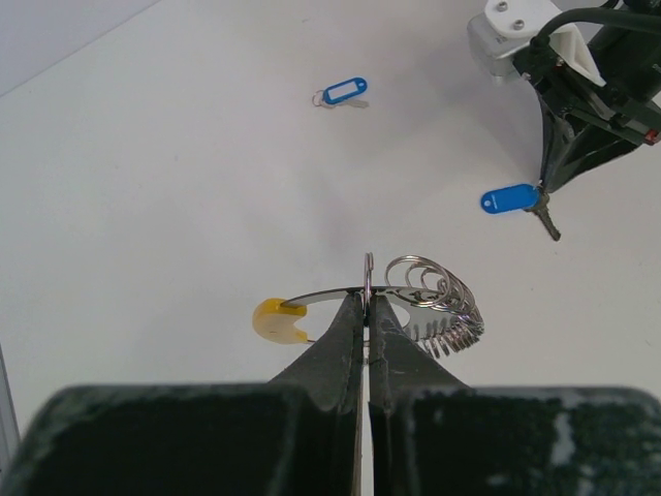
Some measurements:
Relative to the camera, is point x=274, y=147 nearer than point x=300, y=275? -> No
Relative to the camera, is point x=25, y=35 nearer than point x=476, y=31? -> No
Relative to the camera, is point x=390, y=209 nearer than point x=381, y=371? -> No
Give an estimate of the distance between point x=300, y=275 and point x=390, y=209. Use centimetres. Digits only. -> 10.3
What's the distance from my viewpoint to point x=510, y=146 in centimetres? Digits only. -> 39.9
distance from point x=25, y=35 to point x=381, y=371 in centimetres? Digits only. -> 68.2
